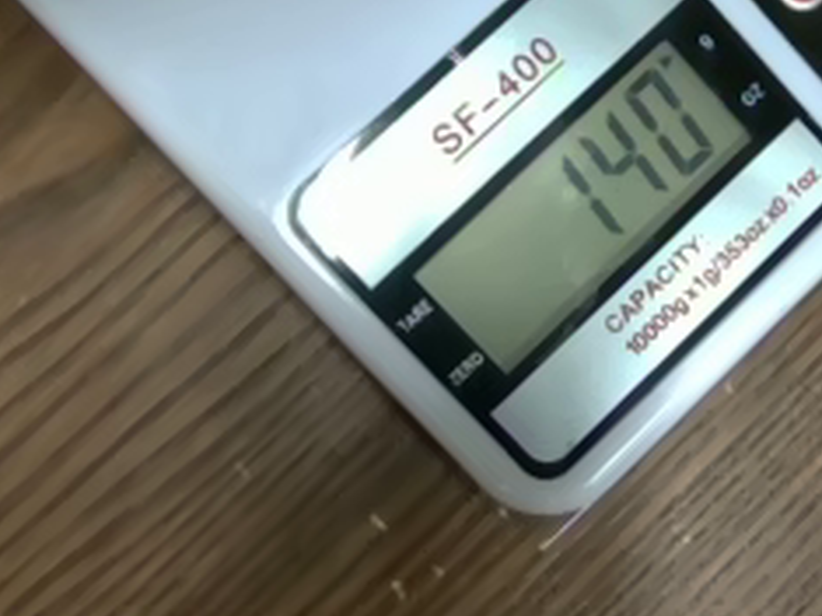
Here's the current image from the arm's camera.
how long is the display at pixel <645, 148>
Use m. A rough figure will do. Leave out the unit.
0.05
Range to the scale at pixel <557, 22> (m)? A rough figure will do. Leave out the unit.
0.17
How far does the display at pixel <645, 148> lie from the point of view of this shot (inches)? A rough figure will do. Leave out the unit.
7
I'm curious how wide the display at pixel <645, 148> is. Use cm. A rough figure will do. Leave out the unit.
2
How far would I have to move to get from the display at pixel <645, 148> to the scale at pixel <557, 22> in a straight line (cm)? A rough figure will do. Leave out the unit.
2
